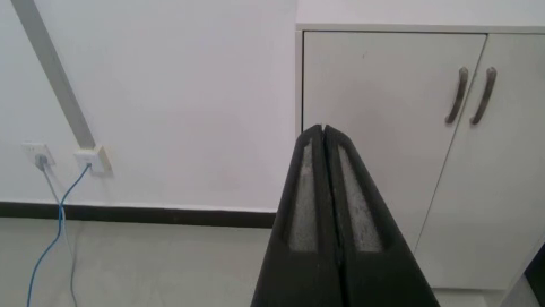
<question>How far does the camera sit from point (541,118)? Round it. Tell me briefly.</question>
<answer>Looks like 60 centimetres.</answer>
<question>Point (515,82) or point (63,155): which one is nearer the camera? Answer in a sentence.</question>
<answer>Point (515,82) is nearer the lens.</answer>
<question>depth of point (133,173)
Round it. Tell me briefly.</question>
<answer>Roughly 121 centimetres from the viewpoint.</answer>
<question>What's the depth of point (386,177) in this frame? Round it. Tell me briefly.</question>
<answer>Depth: 72 centimetres.</answer>
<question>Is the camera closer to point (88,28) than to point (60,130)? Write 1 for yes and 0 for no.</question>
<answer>1</answer>
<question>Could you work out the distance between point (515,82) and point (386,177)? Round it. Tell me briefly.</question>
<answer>Straight line: 28 centimetres.</answer>
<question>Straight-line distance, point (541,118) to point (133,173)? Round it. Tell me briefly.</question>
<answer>About 109 centimetres apart.</answer>
